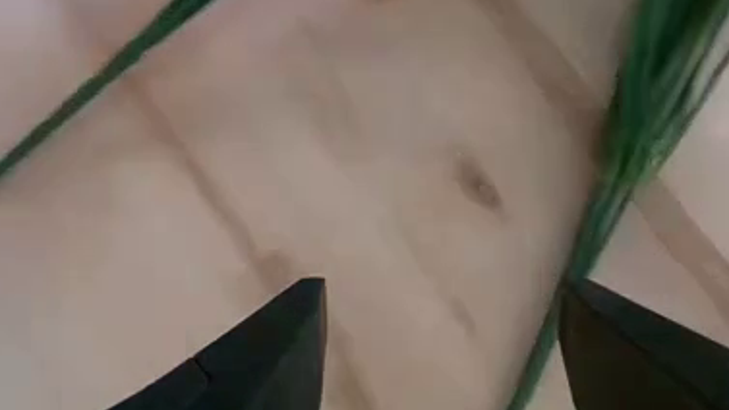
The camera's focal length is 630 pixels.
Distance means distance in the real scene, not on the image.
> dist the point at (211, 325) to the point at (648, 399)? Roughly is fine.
148 millimeters
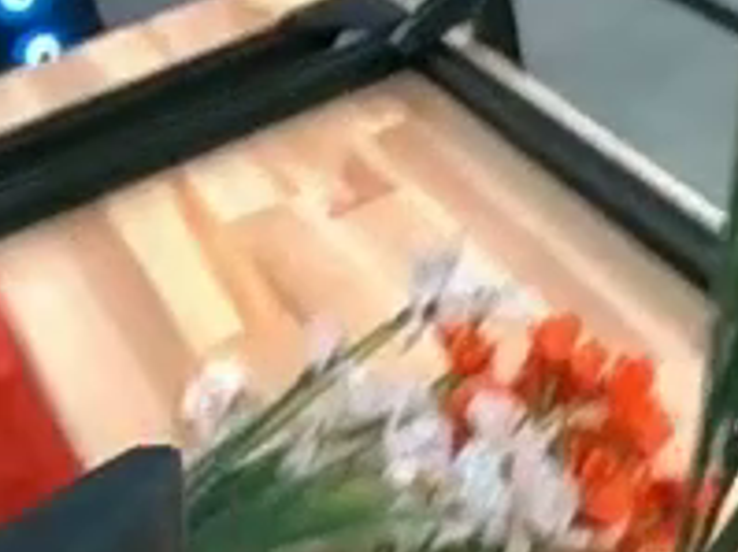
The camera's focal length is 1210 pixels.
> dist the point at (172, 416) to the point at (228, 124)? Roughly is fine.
214 millimeters
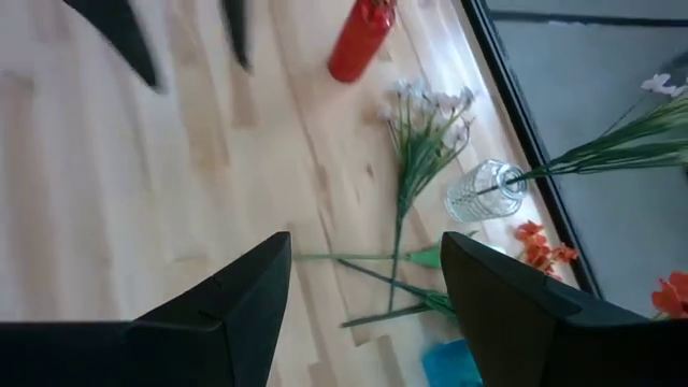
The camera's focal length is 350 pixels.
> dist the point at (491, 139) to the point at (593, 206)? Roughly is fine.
1658 millimeters
